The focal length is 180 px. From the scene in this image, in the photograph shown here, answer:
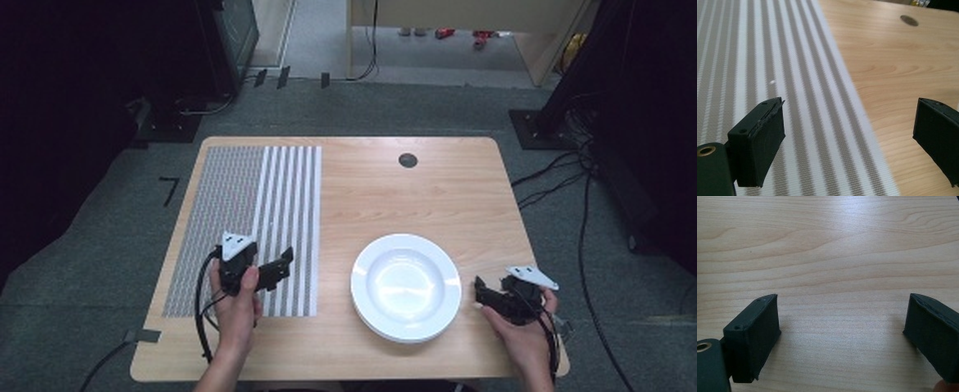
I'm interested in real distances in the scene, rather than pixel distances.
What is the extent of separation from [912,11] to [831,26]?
0.28 m

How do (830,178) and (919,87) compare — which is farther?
(919,87)

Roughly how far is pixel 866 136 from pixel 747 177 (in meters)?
0.16

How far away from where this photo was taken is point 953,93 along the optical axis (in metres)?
0.29

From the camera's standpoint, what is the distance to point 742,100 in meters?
0.20

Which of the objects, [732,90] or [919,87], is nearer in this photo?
[732,90]

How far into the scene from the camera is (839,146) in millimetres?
191

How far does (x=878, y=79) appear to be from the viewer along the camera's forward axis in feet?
0.89

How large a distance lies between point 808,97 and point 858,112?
65mm

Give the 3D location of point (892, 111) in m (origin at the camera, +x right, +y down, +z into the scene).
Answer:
(0.088, 0.018, 0.238)

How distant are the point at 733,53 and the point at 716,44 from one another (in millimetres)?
27

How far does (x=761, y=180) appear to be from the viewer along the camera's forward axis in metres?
0.07

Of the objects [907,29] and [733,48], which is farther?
[907,29]

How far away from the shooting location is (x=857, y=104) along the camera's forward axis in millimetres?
232

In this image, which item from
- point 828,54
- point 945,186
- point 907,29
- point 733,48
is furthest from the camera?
point 907,29

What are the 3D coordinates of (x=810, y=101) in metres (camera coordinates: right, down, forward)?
(-0.021, 0.005, 0.218)

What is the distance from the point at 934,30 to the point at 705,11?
0.48m

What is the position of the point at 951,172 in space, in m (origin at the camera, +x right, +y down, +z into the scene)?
(0.051, 0.031, 0.071)

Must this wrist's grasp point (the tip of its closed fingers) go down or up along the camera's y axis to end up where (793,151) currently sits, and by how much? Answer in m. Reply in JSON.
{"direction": "down", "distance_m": 0.046}

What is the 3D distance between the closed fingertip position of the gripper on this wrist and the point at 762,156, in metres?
0.06

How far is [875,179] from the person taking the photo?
17.8cm

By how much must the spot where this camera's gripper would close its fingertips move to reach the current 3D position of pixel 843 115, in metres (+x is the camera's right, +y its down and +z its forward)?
(0.006, 0.014, 0.104)

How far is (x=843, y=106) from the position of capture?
0.23 metres

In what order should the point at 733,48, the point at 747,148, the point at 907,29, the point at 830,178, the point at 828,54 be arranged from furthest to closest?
the point at 907,29, the point at 828,54, the point at 733,48, the point at 830,178, the point at 747,148

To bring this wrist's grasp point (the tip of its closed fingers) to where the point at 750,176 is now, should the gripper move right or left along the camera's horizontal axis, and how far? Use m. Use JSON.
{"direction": "left", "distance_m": 0.043}

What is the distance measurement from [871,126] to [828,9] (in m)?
0.28

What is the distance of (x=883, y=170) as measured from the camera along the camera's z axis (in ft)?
0.61
